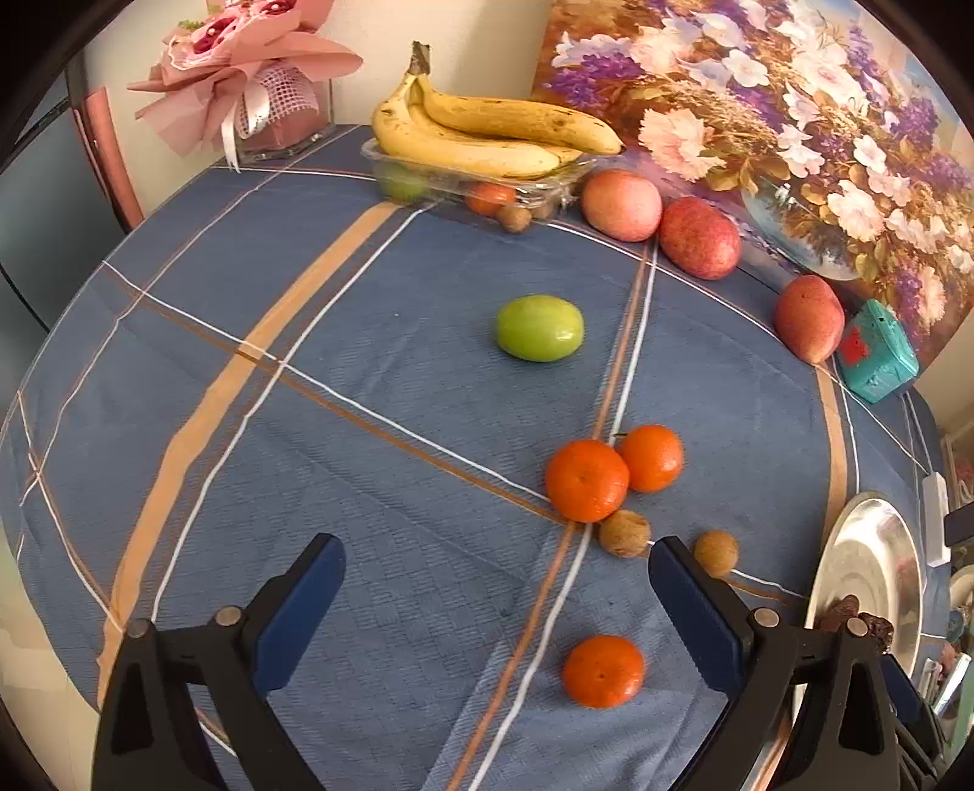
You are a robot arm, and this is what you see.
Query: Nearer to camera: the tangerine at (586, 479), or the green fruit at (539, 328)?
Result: The tangerine
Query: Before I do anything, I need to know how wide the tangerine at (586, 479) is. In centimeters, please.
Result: 3.9 centimeters
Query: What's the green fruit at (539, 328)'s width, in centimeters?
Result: 5.0 centimeters
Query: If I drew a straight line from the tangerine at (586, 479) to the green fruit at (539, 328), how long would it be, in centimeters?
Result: 8.8 centimeters
